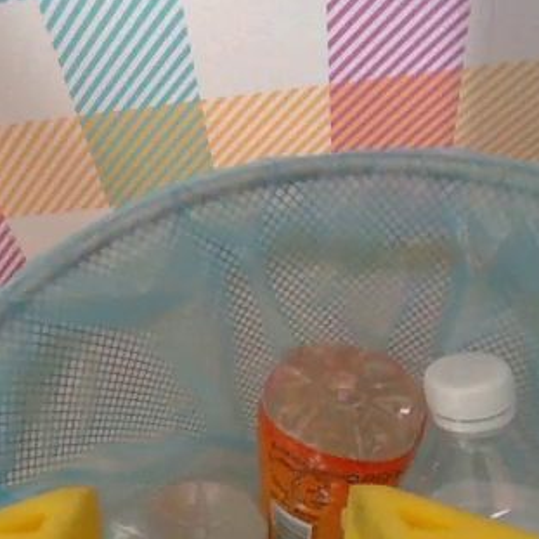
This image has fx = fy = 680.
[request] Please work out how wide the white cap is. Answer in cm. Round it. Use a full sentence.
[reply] To grasp the white cap, the gripper must open about 3 centimeters.
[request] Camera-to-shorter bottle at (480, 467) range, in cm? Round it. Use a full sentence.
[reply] The shorter bottle at (480, 467) is at a depth of 25 centimeters.
